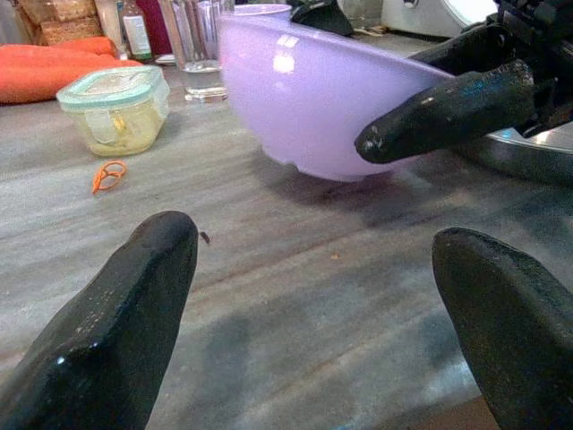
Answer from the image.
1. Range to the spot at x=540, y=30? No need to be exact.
Around 13 centimetres.
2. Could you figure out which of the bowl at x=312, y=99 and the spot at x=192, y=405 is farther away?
Farther: the bowl at x=312, y=99
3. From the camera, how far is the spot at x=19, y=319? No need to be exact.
14 centimetres, roughly.
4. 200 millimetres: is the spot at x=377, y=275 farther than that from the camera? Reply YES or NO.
NO
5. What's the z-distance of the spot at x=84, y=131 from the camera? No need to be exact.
About 25 centimetres.
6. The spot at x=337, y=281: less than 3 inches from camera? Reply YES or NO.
NO
